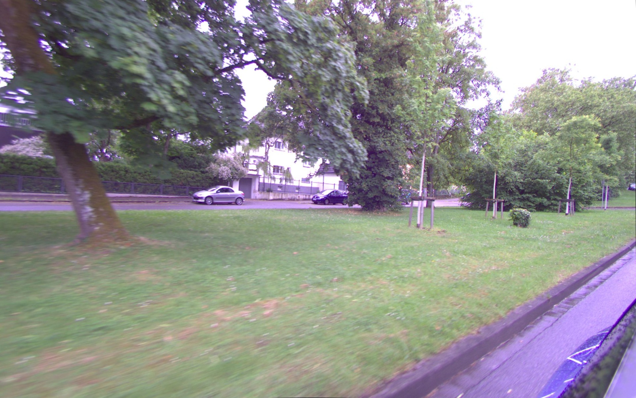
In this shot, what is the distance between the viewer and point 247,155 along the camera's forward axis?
1408 inches

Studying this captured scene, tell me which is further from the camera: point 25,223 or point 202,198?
point 202,198

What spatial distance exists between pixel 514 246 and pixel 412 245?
2788mm

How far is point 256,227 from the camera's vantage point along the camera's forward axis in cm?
1004

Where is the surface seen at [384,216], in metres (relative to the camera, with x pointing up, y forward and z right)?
(-0.99, 16.27, 3.50)

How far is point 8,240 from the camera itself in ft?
21.5

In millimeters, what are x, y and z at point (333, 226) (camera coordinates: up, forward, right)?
(-993, 11083, 666)

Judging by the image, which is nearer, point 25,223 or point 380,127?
point 25,223

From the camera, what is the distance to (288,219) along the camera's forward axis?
41.2ft

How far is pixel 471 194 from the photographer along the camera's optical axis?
30.7 metres

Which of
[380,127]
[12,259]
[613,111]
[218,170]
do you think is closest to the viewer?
[12,259]

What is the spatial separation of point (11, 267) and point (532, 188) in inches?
1245

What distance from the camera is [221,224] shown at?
10.5 m

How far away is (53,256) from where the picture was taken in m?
5.18

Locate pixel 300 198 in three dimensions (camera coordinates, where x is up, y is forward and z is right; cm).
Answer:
(-34, 3583, -148)

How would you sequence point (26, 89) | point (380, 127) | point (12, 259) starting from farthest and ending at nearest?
1. point (380, 127)
2. point (12, 259)
3. point (26, 89)

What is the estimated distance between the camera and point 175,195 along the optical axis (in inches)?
1048

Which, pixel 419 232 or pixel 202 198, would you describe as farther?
pixel 202 198

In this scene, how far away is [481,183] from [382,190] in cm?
1521

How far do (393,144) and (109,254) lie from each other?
53.2ft

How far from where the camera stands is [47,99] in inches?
211

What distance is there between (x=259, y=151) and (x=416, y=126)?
3088cm

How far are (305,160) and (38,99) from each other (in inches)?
169
